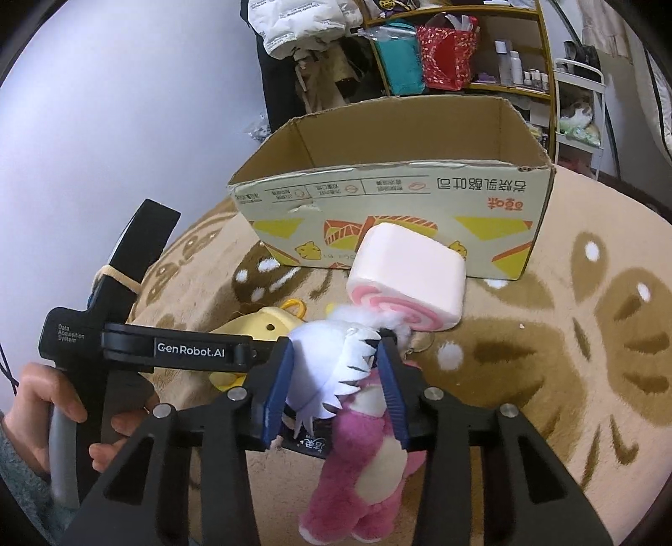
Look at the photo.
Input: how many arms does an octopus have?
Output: an octopus has eight arms.
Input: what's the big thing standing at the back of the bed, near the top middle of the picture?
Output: an open cardboard box
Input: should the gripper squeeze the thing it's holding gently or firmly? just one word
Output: gently
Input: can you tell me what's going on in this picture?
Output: someone is using a hand-held gripper to grasp a small soft toy among other plush items, with an open box behind them on a patterned blanket.
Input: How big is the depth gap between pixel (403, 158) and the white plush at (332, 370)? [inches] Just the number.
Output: 6.3
